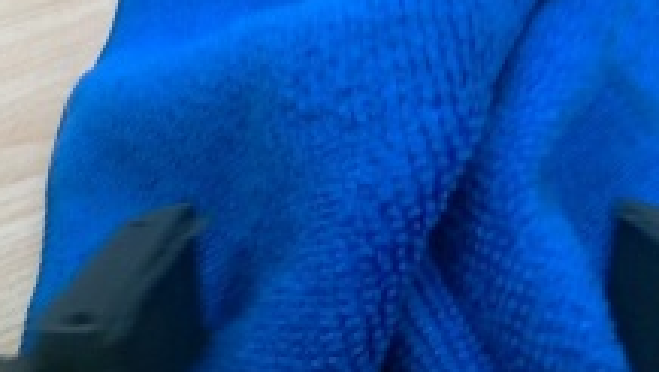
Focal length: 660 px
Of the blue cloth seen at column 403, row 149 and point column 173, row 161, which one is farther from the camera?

Point column 173, row 161, it's more distant.

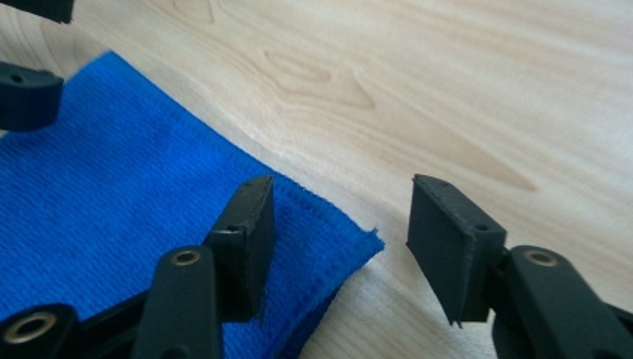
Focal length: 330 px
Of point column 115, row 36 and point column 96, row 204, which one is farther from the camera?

Point column 115, row 36, it's more distant.

